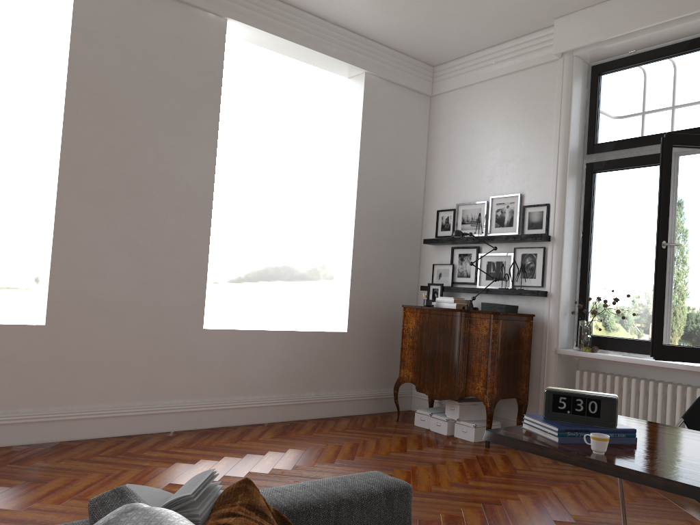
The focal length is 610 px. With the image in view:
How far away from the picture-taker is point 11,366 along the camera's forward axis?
4398 millimetres

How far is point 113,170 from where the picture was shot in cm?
483

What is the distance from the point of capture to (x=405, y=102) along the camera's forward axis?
270 inches

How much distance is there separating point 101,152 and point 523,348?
401cm

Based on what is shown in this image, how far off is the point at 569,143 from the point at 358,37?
2.43 m

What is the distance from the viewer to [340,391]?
632 cm

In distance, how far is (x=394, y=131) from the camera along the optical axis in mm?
6747

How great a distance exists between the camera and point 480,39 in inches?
246

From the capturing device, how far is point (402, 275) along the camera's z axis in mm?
6862

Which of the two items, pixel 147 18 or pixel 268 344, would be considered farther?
pixel 268 344

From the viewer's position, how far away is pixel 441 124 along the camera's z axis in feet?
22.7

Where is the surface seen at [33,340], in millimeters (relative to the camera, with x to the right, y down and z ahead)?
(-2344, 481, 4483)

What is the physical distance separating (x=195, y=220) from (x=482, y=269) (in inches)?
115

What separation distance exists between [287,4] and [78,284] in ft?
10.6

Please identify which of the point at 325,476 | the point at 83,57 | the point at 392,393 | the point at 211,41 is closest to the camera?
the point at 325,476

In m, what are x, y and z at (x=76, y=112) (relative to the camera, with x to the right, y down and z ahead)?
(-2.10, -1.25, 4.65)

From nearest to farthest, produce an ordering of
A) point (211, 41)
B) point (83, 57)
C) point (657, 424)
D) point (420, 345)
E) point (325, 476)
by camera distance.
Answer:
point (657, 424)
point (325, 476)
point (83, 57)
point (211, 41)
point (420, 345)

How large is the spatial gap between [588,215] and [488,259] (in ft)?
3.44

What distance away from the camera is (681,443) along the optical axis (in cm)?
243

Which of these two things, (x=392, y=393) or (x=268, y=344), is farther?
(x=392, y=393)

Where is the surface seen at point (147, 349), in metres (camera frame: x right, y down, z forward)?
(-1.68, 0.61, 5.03)

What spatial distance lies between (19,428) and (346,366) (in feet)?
10.1

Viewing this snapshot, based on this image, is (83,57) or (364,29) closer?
(83,57)
